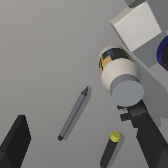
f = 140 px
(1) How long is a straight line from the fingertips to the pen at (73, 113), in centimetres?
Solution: roughly 15.7 centimetres
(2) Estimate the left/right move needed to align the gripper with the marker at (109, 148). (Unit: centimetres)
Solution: That's 5.6 centimetres to the right.
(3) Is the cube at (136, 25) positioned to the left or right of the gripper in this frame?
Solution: My answer: right.
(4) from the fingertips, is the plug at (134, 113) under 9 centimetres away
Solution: no
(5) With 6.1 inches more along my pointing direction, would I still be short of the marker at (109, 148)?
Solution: no
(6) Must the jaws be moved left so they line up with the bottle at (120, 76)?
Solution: no
